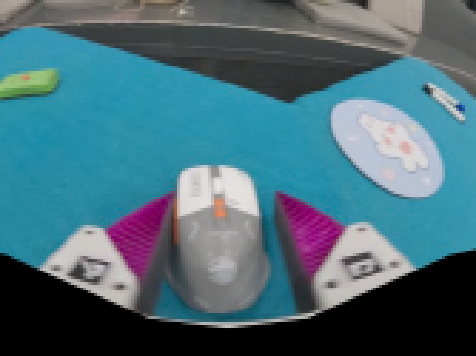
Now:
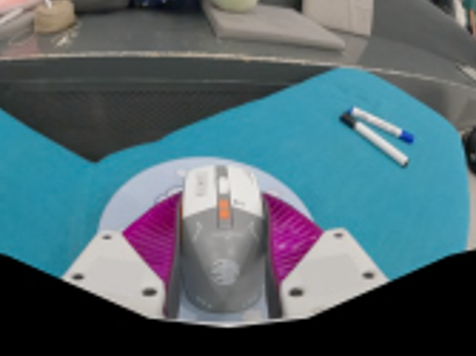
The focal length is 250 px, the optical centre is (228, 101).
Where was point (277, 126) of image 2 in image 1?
[390, 88]
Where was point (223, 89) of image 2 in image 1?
[326, 66]
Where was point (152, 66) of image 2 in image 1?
[276, 41]
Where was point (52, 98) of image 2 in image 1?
[176, 62]
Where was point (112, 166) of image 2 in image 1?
[309, 102]
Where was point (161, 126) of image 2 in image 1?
[272, 94]
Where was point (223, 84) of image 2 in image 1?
[327, 61]
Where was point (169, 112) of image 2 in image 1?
[282, 82]
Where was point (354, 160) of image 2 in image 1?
[436, 114]
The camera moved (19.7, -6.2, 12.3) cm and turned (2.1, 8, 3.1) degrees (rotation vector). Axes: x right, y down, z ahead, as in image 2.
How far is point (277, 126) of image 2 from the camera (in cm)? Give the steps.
Same point in image 1: (390, 88)
Lens distortion: too large to triangulate
Depth by eye ~ 35.8 cm
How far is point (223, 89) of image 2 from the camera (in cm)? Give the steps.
Same point in image 1: (326, 66)
Lens distortion: too large to triangulate
Depth by eye ~ 60.8 cm
